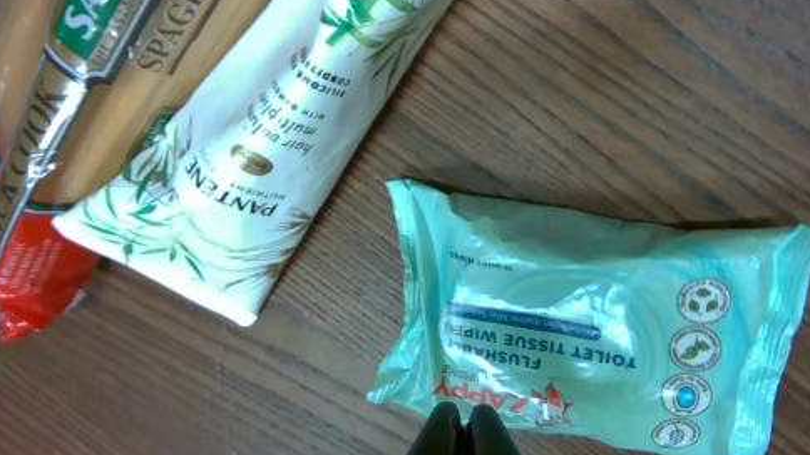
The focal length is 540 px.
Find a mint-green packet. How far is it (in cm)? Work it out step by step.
Location: (598, 323)
Opposite edges: (405, 306), (789, 350)
Apparent span = √((789 - 405)² + (350 - 306)²) = 387 px
Physical span ≈ 12.0 cm
Depth = focal length × physical span / apparent span = 540 × 12.0 / 387 = 16.7 cm
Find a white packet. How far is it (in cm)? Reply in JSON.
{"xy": [205, 211], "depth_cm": 16.6}
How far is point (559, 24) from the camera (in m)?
0.167
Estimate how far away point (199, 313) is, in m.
0.228
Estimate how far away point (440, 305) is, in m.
0.176
